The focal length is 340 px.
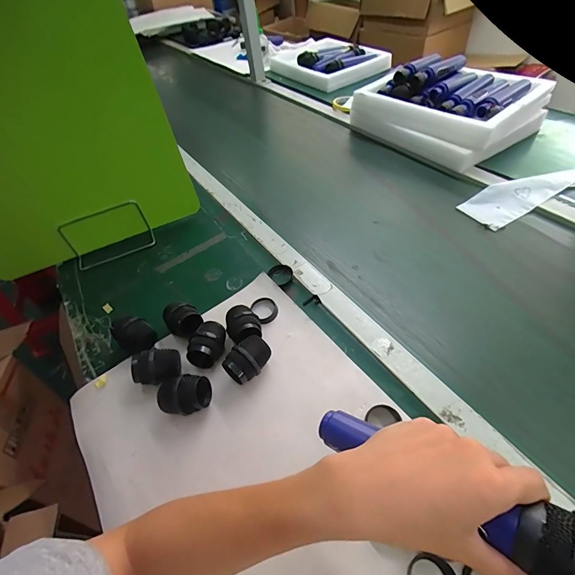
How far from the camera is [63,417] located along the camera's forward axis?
929 mm

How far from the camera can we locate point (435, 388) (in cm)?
41.6

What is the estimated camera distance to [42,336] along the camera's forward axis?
59.13 inches

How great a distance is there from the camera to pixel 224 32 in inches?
66.86

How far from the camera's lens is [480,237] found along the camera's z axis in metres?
0.598

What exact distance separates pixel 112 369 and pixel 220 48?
5.337 ft

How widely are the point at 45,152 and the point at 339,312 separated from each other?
43.8 centimetres

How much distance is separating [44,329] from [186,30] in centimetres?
161.2

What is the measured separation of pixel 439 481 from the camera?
20.3cm

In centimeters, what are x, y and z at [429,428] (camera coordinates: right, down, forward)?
(10.0, 9.9, 23.6)

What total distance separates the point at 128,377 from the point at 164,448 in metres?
0.128

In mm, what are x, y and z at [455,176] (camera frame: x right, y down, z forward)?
(362, -239, 725)

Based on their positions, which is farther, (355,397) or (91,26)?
(355,397)

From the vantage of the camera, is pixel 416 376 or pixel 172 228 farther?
pixel 172 228

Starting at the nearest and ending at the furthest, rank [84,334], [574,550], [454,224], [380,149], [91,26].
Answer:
[574,550] → [91,26] → [84,334] → [454,224] → [380,149]

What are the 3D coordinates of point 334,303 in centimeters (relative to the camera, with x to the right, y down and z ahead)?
(7.2, 2.4, 52.1)

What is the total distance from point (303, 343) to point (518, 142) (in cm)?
74.5

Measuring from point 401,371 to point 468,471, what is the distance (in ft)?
0.776

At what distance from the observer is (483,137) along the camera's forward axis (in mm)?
667

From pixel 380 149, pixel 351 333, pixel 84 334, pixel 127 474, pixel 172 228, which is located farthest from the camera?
pixel 380 149

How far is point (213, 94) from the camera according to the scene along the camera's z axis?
1203 mm

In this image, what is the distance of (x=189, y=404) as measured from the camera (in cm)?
41.5

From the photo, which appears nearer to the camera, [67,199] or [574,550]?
[574,550]
